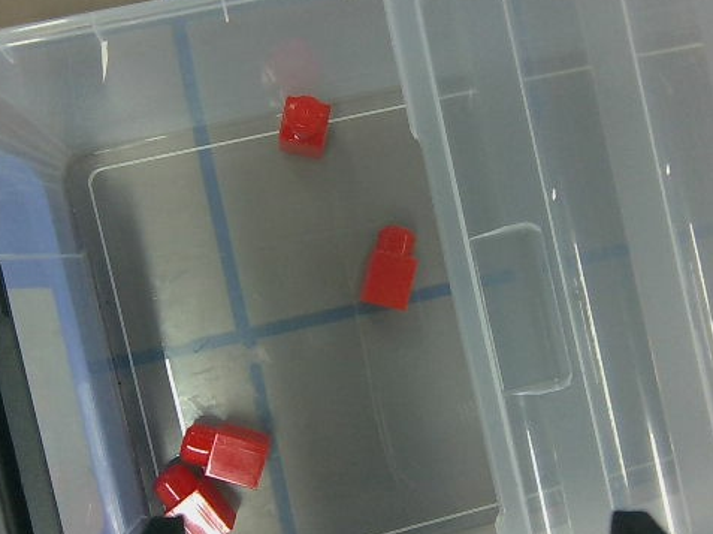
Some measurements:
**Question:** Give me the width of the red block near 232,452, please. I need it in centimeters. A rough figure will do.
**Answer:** Probably around 3 centimeters.

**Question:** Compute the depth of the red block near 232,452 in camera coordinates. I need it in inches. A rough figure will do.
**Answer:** 18 inches or so.

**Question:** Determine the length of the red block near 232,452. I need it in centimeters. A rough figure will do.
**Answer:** 6 centimeters end to end.

